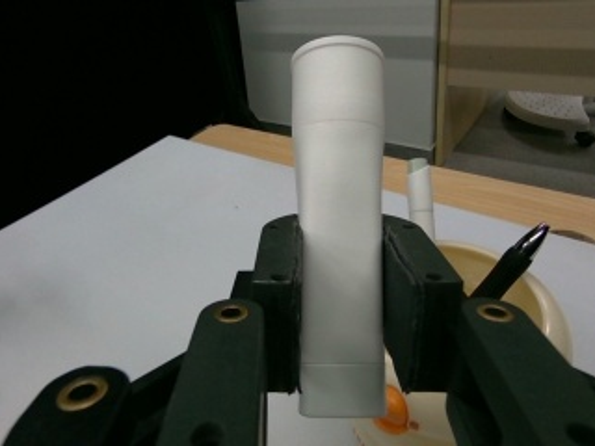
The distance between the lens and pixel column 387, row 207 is 0.405 m.
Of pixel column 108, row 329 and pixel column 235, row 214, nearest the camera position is pixel column 108, row 329.
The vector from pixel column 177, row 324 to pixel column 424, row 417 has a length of 0.229 m.
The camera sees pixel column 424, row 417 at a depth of 0.153 m.
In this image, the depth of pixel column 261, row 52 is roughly 1.764 m.
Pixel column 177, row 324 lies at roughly 0.329 m from the camera.
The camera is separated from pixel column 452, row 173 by 0.472 m.
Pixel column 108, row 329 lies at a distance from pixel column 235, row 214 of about 0.169 m.
